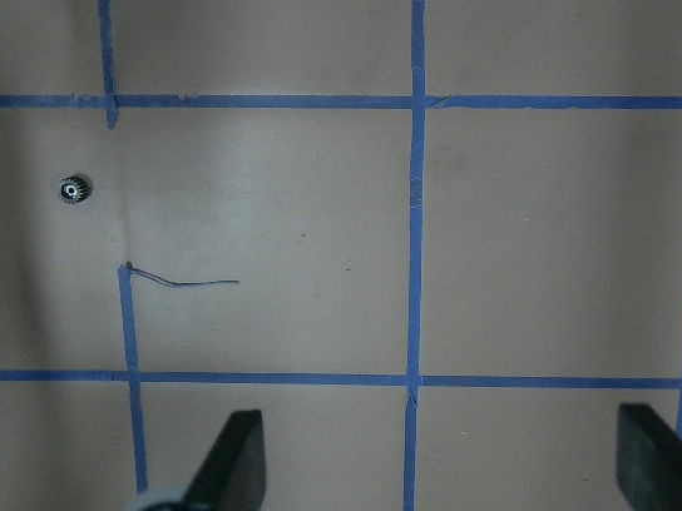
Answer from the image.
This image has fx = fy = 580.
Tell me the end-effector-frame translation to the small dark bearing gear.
Should be 274 mm to the left, 47 mm up and 320 mm forward.
